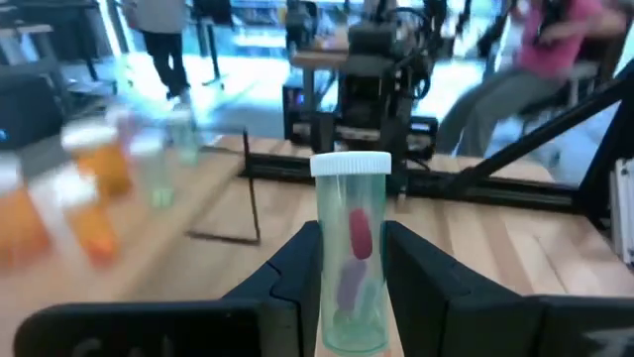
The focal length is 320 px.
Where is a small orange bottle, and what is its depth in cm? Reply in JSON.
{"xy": [75, 189], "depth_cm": 21.8}
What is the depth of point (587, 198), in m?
0.530
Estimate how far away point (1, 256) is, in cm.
23.9
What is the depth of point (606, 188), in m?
0.509
